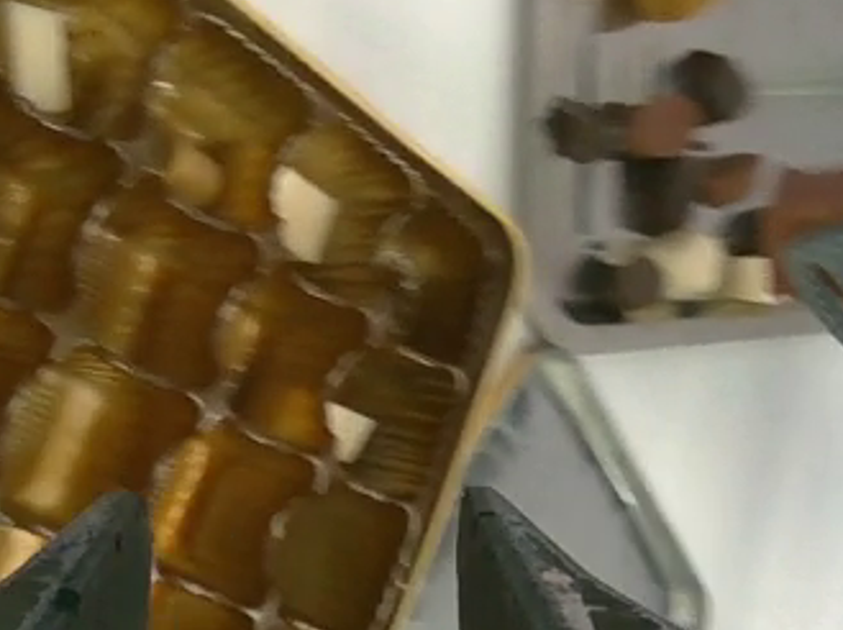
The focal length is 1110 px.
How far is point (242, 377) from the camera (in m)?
0.307
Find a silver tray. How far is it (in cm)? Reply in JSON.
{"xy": [821, 21], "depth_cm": 54.1}
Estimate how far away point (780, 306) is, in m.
0.525
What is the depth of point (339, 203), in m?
0.313
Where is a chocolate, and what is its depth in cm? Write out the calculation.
Position in the image: (708, 75)
Endpoints: (683, 54), (738, 114)
Span in the image = sqrt((738 - 683)^2 + (114 - 54)^2) = 81 px
Actual span ≈ 3.5 cm
Distance = focal length * actual span / span in the image = 1110 * 3.5 / 81 = 48.0 cm
